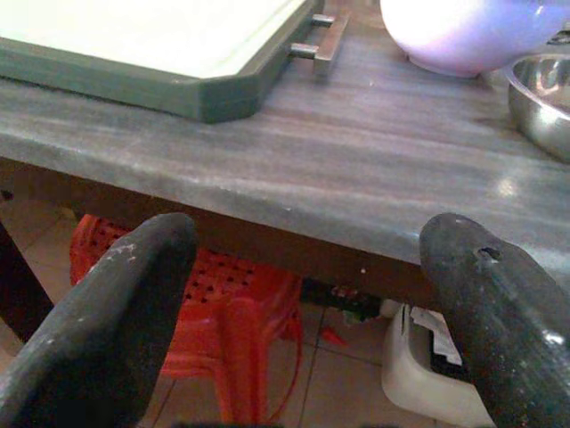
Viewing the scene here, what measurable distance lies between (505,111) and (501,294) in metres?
0.21

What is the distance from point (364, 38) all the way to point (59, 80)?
0.765 feet

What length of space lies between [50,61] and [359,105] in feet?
0.55

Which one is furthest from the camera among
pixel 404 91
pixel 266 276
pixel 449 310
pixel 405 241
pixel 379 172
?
pixel 266 276

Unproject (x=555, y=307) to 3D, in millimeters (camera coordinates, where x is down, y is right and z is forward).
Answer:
(16, 45, 61)

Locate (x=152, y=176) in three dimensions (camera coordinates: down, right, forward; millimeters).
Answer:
(-16, -60, 157)

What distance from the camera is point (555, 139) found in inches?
7.57

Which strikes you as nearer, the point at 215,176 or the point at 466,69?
the point at 215,176

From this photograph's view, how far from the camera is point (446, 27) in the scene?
237 mm

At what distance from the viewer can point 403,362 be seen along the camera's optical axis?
2.213 feet

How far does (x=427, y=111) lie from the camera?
0.732ft

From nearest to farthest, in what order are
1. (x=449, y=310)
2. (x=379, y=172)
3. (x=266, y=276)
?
(x=449, y=310) → (x=379, y=172) → (x=266, y=276)

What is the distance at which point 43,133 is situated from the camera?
16.5 cm

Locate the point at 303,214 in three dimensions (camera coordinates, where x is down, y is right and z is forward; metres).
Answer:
(0.000, 0.005, 0.152)

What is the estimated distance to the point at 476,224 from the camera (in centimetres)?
9.0

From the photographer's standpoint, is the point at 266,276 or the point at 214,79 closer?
the point at 214,79

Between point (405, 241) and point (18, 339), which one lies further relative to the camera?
point (18, 339)

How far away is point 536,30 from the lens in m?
0.23

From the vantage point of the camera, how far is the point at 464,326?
78 millimetres

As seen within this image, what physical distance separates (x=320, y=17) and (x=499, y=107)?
162mm

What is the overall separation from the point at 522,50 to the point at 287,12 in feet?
0.54

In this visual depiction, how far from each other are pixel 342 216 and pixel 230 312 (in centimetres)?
27.8

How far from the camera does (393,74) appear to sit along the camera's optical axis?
0.847 ft
